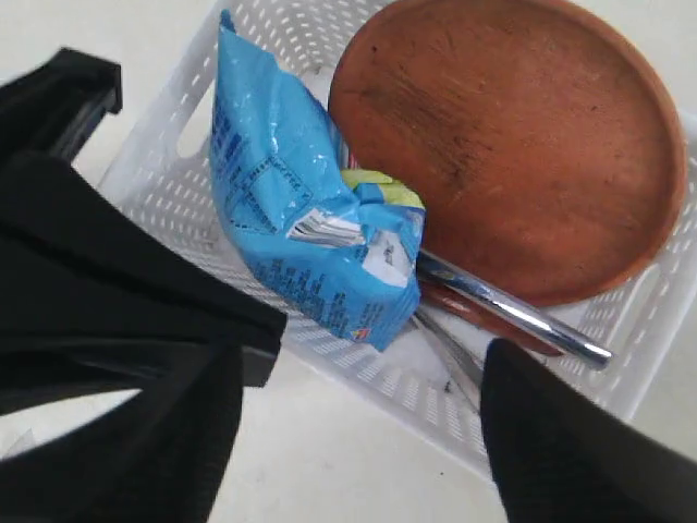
I need to know which of the spot at <611, 226> and the spot at <164, 231> is farther from the camera. Tell me briefly.
The spot at <164, 231>, it's more distant.
Judge whether the spot at <245, 277> lies more than 10 cm away from the camera. Yes or no?
yes
Need depth of the spot at <438, 474> from the camera. Tell me briefly.
I'd estimate 27.3 cm.
Find the distance between the spot at <500, 241> and the camera. Tell me briefly.
Approximately 24.5 cm.
The spot at <589, 375> is how far from the camera? Tell me briefly.
The camera is 26.7 cm from the spot at <589, 375>.
